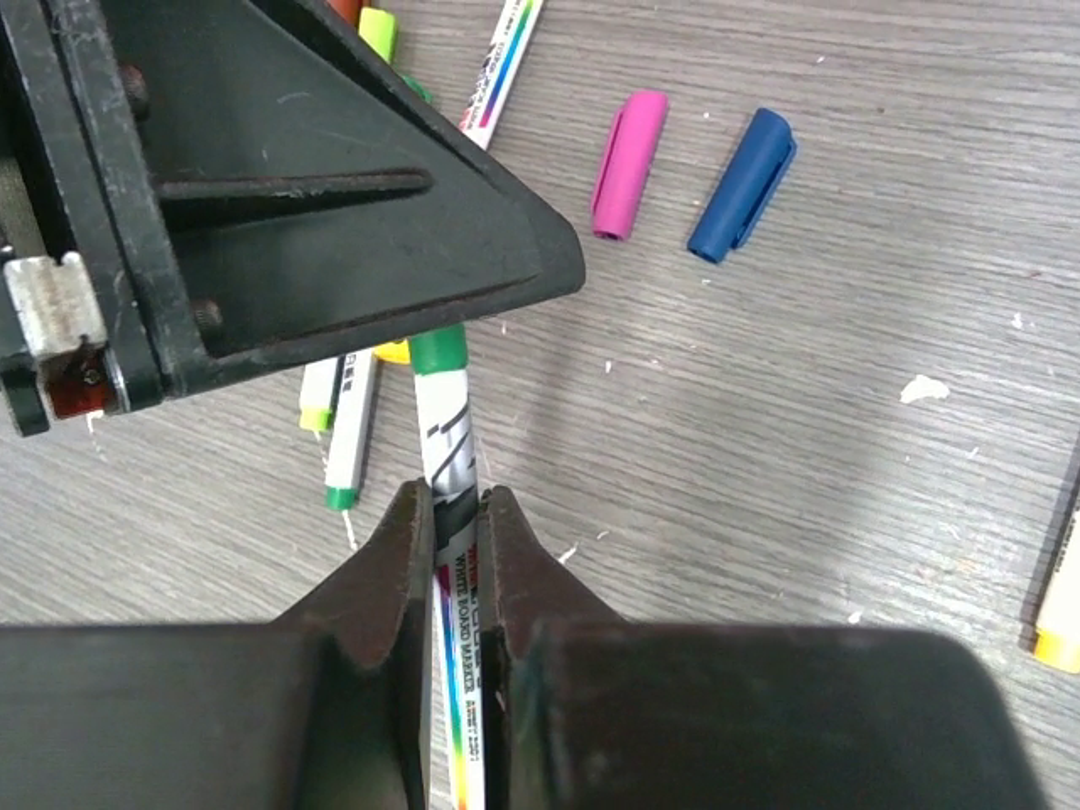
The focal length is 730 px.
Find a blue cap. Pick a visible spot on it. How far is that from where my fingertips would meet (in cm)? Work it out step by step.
Where the fingertips would meet: pixel (455, 502), depth: about 14.9 cm
Blue cap: pixel (765, 152), depth: about 19.5 cm
Ahead = object depth - fingertip depth = 19.5 - 14.9 = 4.6 cm
Right of the fingertips: about 8.2 cm
Down from the fingertips: about -8.8 cm
Straight-line distance = sqrt(ahead^2 + right^2 + down^2) = sqrt(4.6^2 + 8.2^2 + (-8.8)^2) = 12.9 cm
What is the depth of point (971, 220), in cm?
18.8
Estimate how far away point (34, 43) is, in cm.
7.7
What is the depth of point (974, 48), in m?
0.189
